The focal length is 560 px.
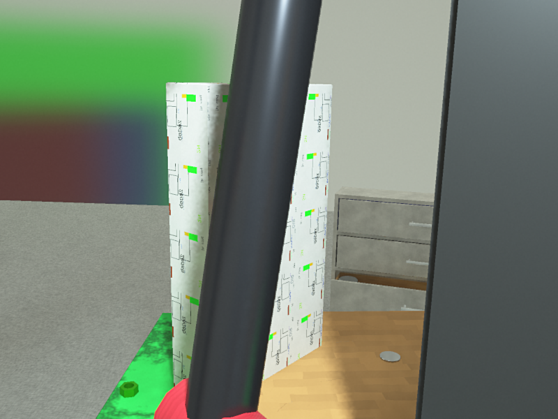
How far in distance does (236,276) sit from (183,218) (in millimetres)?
236

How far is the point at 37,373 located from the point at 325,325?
187.7 centimetres

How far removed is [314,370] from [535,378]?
0.351 m

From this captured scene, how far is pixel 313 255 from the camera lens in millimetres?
625

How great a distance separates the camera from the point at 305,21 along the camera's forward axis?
0.273 m

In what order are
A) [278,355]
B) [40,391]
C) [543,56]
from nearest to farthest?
1. [543,56]
2. [278,355]
3. [40,391]

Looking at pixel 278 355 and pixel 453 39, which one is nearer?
pixel 453 39

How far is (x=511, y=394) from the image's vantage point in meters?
0.293

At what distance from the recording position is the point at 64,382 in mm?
2162

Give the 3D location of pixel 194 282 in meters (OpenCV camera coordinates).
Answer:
(-0.077, 0.067, 0.514)

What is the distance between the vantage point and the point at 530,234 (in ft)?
0.896

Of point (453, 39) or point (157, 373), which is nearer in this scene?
point (453, 39)

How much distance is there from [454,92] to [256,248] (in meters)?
0.124

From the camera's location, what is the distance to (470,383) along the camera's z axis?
0.299 metres

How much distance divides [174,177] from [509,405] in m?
0.331

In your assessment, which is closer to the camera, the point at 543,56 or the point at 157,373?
the point at 543,56

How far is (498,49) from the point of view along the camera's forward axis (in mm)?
260

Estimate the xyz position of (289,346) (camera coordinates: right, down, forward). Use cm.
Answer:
(1.1, 15.1, 61.7)

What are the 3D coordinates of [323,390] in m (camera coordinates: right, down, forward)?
(0.046, 0.186, 0.575)

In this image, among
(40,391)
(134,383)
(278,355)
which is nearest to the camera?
(134,383)

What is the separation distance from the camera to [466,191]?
27.8cm

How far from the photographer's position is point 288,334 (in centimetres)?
61.2

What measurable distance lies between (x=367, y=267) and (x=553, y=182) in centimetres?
190.0
